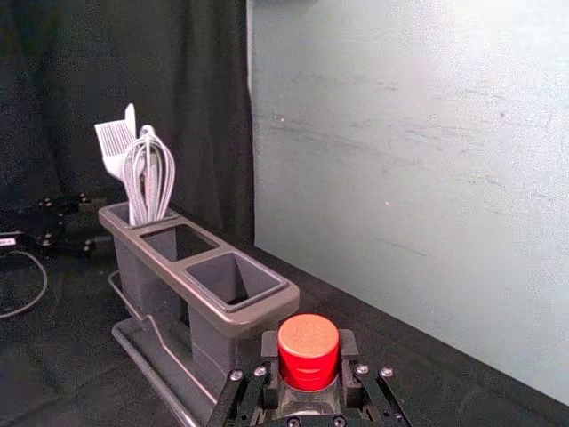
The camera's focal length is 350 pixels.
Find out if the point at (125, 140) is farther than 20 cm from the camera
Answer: Yes
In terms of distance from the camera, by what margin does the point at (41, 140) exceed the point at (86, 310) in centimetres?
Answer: 32.9 cm
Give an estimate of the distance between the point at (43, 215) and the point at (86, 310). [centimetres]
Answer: 13.6 cm
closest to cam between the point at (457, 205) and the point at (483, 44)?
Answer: The point at (483, 44)
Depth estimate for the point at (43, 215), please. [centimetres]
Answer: 44.4 cm
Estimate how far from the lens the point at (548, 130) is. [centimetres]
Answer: 55.7 cm
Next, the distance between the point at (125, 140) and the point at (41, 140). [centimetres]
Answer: 61.2 cm
